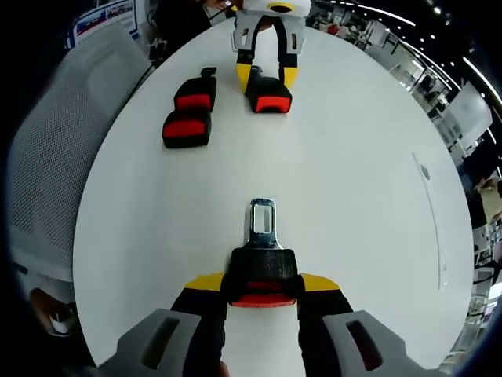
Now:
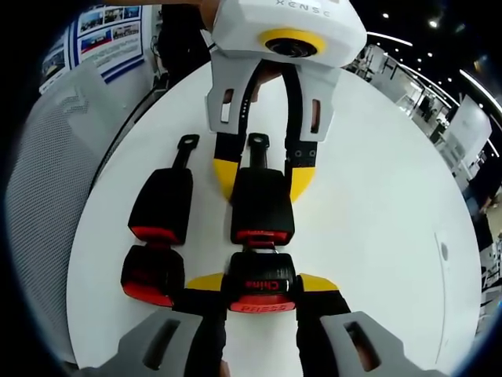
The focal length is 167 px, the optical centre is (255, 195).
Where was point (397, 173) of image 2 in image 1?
[374, 106]
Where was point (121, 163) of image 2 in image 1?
[152, 88]
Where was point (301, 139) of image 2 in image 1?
[287, 52]
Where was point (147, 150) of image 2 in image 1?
[174, 78]
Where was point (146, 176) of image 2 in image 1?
[176, 90]
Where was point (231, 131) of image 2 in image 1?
[247, 48]
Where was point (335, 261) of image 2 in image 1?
[319, 133]
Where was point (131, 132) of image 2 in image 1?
[155, 72]
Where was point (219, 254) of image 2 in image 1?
[236, 120]
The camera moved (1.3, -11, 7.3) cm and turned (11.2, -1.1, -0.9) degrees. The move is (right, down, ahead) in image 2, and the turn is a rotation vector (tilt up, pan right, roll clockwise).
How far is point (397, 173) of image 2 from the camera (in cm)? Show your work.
Same point in image 1: (374, 106)
Lens distortion: too large to triangulate
Depth by eye ≈ 25.1 cm
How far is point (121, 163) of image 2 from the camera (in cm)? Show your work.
Same point in image 1: (152, 88)
Lens distortion: too large to triangulate
Depth by eye ≈ 18.8 cm
